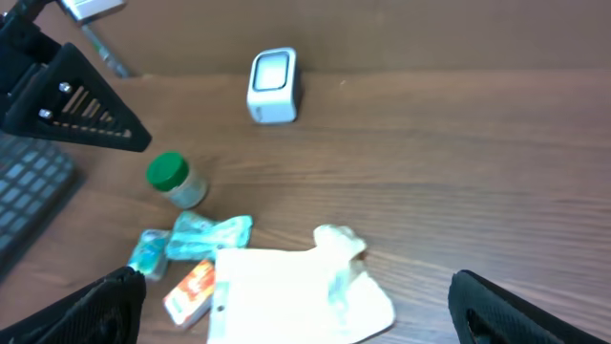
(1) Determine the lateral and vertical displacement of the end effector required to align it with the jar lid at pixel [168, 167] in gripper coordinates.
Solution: It's 21.5 cm left and 12.7 cm down in the gripper's frame.
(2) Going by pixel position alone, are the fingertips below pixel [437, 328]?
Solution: No.
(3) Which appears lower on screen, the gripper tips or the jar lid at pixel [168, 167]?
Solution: The gripper tips are lower in the image.
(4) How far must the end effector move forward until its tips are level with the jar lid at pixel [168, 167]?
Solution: Roughly 37.3 cm.
